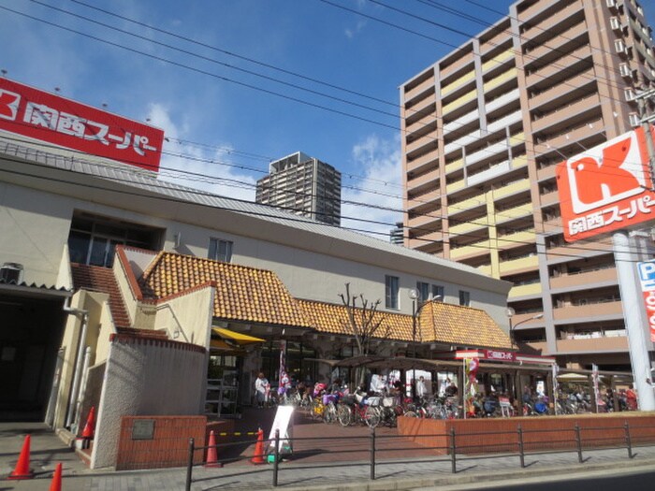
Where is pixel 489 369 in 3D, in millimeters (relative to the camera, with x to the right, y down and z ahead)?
(5863, 4494, 16766)

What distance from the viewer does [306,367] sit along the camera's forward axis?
22484 mm

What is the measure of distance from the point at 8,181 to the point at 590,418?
21.3 meters

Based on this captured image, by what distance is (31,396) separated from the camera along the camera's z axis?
19.3m

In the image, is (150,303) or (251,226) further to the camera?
(251,226)

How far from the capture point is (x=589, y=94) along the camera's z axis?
49.4m

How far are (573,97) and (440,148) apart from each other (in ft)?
59.5

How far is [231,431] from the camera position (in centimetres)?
1088

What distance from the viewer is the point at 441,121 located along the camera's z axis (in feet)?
218

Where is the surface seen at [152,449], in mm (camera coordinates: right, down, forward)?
(-3541, 4140, 9422)

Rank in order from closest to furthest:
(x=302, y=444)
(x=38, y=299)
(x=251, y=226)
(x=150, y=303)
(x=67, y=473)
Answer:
(x=67, y=473)
(x=302, y=444)
(x=150, y=303)
(x=38, y=299)
(x=251, y=226)

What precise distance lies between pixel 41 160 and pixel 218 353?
398 inches

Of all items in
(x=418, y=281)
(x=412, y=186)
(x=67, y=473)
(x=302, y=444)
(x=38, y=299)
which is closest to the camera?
(x=67, y=473)

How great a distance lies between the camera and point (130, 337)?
9.55 metres

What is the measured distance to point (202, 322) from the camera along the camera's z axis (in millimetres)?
11945

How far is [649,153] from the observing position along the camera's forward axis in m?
17.1

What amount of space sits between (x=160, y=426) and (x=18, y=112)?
16908 millimetres

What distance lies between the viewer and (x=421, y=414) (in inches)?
653

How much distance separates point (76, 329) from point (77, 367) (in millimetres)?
1485

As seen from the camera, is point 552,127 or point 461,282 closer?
point 461,282

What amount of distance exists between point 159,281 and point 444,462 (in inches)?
437

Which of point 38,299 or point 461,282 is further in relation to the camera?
point 461,282

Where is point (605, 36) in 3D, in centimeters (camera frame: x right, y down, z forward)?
(2874, -2154, 4794)
